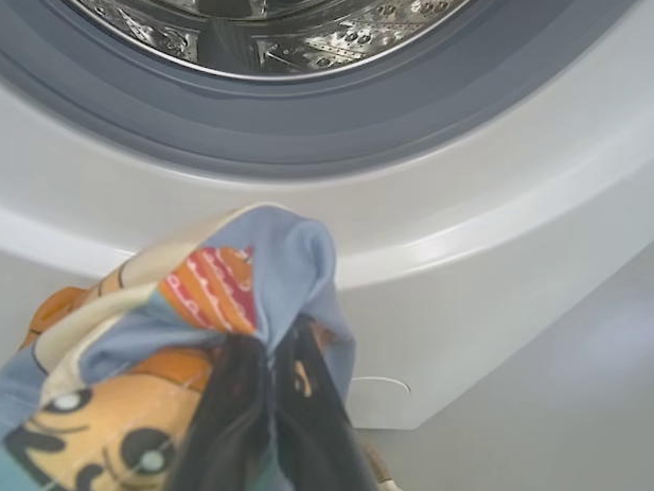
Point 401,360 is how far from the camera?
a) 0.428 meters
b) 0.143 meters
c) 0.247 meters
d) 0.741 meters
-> a
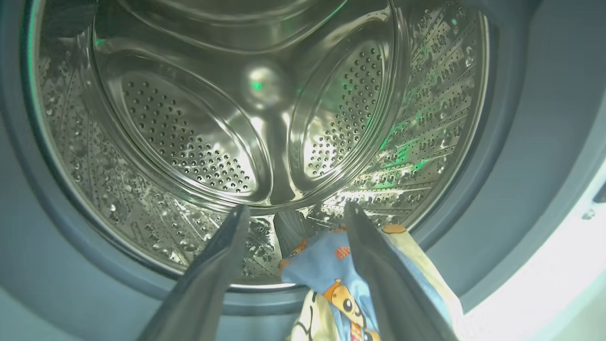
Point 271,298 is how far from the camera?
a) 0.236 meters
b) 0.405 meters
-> a
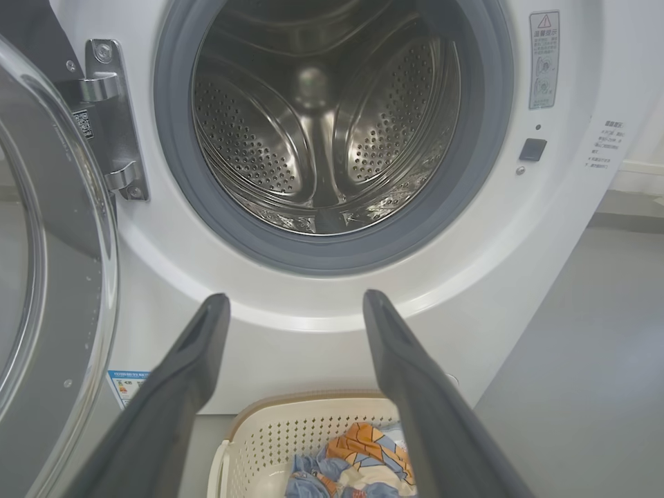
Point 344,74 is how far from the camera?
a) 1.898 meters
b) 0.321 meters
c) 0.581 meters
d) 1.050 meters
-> c
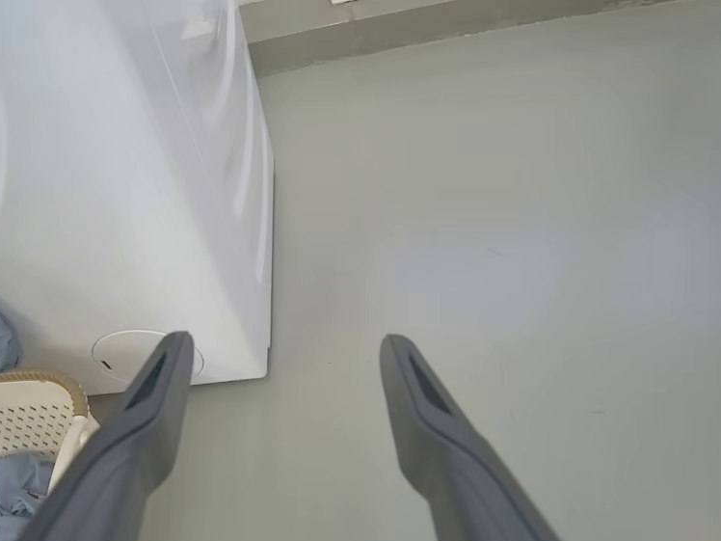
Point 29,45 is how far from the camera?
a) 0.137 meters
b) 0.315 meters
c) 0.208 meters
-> c
